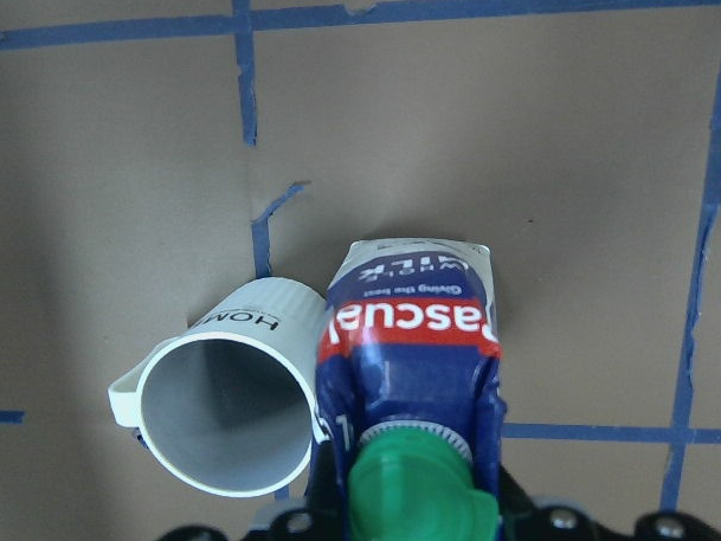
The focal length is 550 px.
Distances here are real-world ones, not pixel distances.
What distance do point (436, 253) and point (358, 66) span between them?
148mm

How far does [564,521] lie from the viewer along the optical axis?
0.351 feet

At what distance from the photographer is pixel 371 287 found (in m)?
0.16

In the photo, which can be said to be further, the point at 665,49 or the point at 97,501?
the point at 97,501

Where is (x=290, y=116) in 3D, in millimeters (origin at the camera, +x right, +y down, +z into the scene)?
(-38, -83, 299)

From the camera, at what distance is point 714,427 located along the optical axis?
0.32 meters

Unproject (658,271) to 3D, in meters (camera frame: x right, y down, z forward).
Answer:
(0.162, 0.001, 0.298)

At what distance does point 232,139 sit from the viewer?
1.003ft

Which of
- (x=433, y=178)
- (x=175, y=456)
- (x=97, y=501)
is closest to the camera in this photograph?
(x=175, y=456)

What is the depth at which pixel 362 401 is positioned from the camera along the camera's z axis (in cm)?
13.8

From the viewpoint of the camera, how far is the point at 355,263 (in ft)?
0.69

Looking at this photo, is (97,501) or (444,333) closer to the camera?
(444,333)

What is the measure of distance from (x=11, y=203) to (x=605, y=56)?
1.128ft

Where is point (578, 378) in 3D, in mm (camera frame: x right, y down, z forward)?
(127, 63, 319)

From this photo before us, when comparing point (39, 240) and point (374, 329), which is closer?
point (374, 329)

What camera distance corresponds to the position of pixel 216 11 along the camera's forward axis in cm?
28.9

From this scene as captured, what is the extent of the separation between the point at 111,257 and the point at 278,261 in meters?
0.10

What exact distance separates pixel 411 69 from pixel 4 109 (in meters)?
0.23

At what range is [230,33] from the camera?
291 mm

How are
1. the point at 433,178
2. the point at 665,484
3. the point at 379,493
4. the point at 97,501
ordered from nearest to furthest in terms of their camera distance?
the point at 379,493 < the point at 433,178 < the point at 665,484 < the point at 97,501

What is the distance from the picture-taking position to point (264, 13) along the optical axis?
0.939 ft

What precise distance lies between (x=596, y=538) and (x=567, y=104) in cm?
23.2

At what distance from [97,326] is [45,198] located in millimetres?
83
